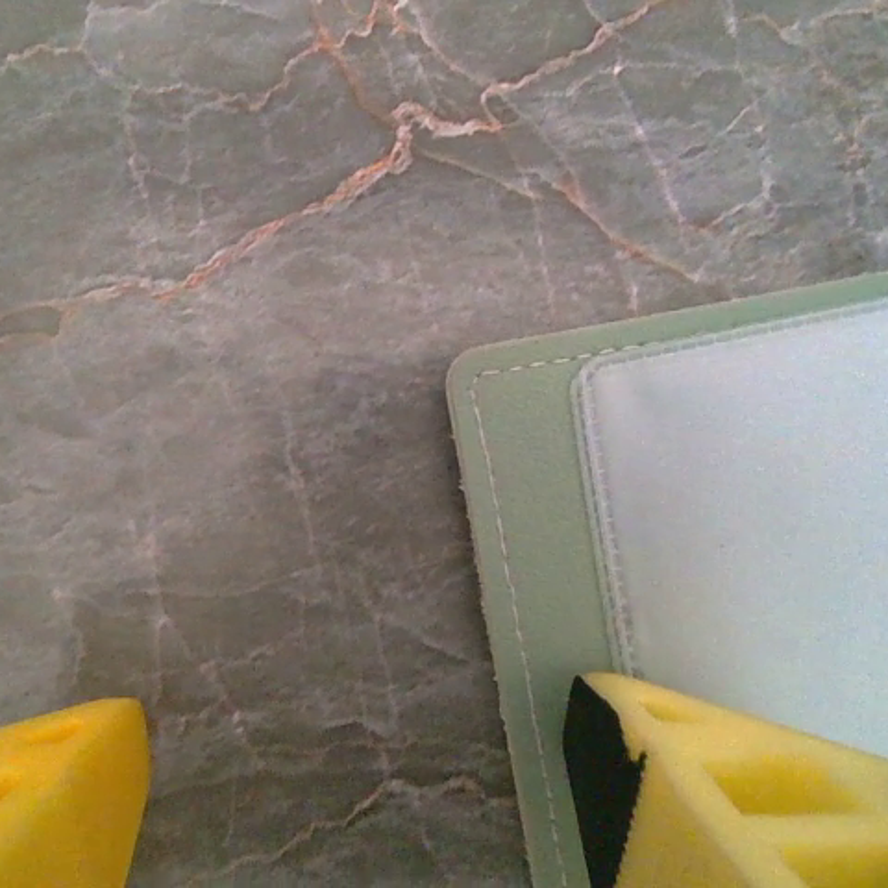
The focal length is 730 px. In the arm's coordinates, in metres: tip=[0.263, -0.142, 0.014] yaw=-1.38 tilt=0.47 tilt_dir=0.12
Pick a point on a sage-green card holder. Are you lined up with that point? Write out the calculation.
Sage-green card holder: pixel (707, 489)
Going straight down, the gripper lands at: (354, 700)
Offset right in the picture ≈ 0.048 m
Offset up in the picture ≈ 0.028 m
Picture right, in the arm's axes = (cos(yaw), sin(yaw)) = (cos(-1.38), sin(-1.38)) = (0.190, -0.982)
Picture up, in the arm's axes = (-sin(yaw), cos(yaw)) = (0.982, 0.190)
Move = offset right × picture right + offset up × picture up = 0.048 × (0.190, -0.982) + 0.028 × (0.982, 0.190) = (0.037, -0.042) m
New position = tip + move = (0.263, -0.142) + (0.037, -0.042) = (0.300, -0.184) m
Length of the move = √(0.037² + (-0.042)²) = 0.056 m
Lined up (within 0.02 m)? 0.056 ≥ 0.02, so no
